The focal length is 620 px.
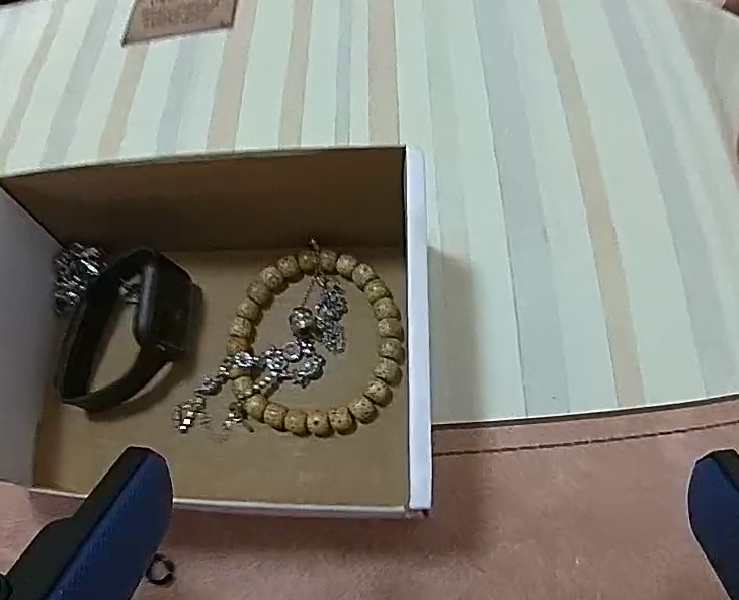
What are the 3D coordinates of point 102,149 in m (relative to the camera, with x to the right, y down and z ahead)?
(-0.146, -0.080, 0.311)

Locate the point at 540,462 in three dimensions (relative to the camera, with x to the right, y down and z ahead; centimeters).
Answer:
(6.5, 6.4, 23.1)

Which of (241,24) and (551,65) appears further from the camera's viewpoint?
(241,24)

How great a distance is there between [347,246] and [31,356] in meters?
0.15

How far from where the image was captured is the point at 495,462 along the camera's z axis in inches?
9.20

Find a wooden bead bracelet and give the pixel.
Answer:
(384, 338)

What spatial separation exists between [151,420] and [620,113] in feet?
0.87

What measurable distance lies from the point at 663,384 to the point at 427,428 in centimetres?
12.4

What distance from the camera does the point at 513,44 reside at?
1.026 ft

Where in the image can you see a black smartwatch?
(131, 328)

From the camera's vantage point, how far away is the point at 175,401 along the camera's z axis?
253 millimetres

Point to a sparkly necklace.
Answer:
(272, 368)

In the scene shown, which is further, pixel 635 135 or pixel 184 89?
pixel 184 89

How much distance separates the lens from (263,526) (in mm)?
232

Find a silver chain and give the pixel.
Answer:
[75, 272]

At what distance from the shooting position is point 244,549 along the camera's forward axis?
22.9 centimetres

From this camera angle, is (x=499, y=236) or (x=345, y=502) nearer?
(x=345, y=502)

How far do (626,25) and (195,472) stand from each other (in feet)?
1.06

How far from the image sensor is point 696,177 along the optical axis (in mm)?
272

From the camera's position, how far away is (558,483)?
228 millimetres

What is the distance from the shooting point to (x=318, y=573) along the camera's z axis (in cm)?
22.4
